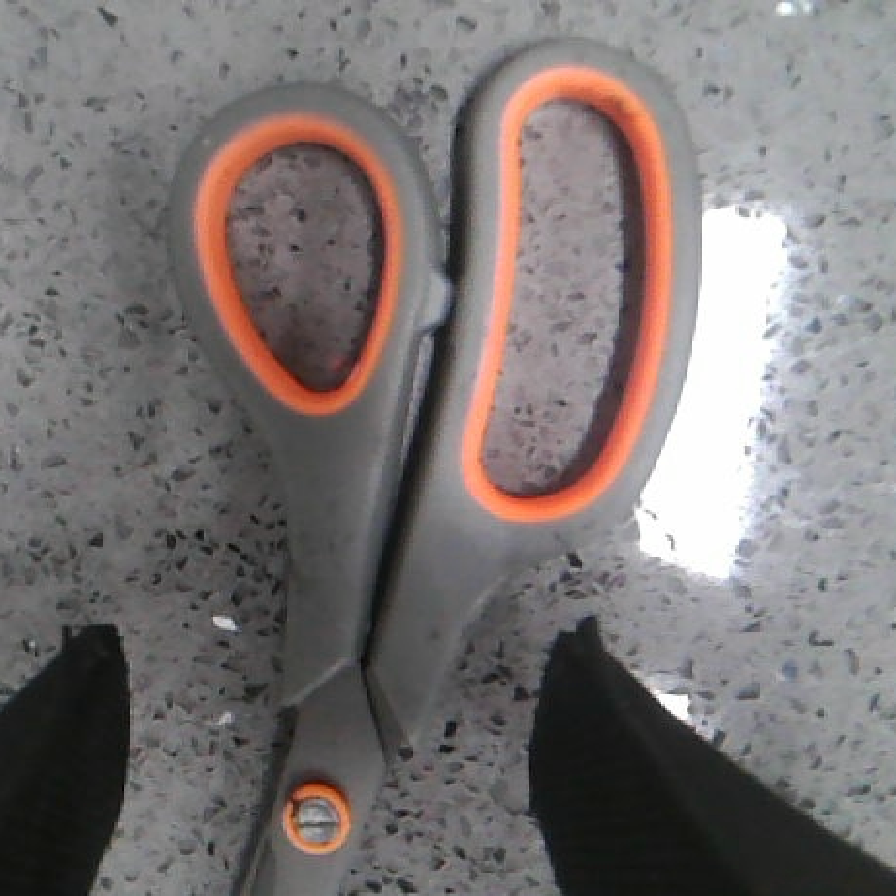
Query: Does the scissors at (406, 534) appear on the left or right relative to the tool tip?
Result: Hmm, right.
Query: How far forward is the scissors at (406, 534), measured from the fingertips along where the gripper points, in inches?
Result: 1.2 in or so.
